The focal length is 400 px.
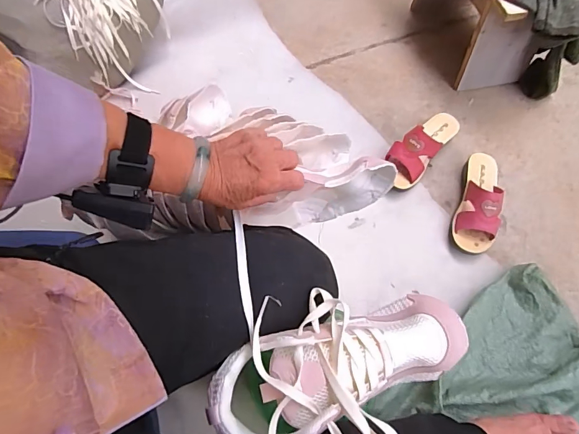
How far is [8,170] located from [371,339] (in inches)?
12.87

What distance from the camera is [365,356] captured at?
1.160 feet

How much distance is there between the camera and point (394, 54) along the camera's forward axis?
1001 millimetres

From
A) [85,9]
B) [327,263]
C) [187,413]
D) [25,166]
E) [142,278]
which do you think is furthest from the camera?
[85,9]

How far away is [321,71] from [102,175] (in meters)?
0.76

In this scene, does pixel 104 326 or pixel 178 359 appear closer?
pixel 104 326

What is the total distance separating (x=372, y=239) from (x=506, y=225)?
27.8 cm

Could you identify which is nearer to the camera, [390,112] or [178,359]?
[178,359]

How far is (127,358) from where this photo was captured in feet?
1.04

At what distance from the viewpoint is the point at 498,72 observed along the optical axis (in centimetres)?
93.6

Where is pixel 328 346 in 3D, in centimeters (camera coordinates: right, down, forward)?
(3.5, 11.6, 35.3)

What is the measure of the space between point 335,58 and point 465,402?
2.613 feet

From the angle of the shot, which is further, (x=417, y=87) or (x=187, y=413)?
(x=417, y=87)

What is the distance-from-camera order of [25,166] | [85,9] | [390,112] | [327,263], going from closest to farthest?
[25,166] → [327,263] → [85,9] → [390,112]

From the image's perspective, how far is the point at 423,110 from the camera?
92.6 cm

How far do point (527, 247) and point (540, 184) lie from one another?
0.536ft

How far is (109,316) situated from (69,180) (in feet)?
0.37

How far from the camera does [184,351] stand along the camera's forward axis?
0.36 meters

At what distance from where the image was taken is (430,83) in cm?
95.8

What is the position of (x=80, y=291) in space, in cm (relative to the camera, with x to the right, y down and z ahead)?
(-16.4, 5.9, 31.1)

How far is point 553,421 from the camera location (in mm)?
606

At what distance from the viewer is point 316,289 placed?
38.1 cm

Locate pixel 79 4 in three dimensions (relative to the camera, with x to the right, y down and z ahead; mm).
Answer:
(-406, -413, 775)
